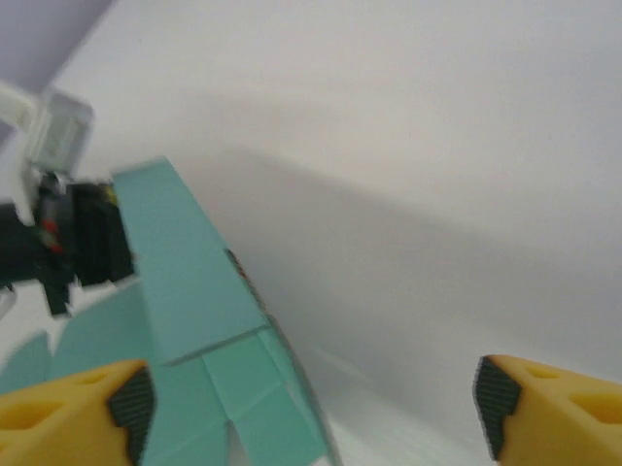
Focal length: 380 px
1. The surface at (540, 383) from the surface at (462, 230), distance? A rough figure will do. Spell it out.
one hundred ninety-nine millimetres
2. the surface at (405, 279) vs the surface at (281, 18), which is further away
the surface at (281, 18)
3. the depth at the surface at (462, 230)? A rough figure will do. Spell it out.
two hundred sixty-one millimetres
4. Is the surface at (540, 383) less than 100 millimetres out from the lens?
yep
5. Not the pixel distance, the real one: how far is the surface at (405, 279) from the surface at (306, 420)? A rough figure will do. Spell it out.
one hundred fifteen millimetres
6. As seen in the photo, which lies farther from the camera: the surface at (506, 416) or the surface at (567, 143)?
the surface at (567, 143)
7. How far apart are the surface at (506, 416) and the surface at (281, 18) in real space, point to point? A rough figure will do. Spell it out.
four hundred eighty-seven millimetres
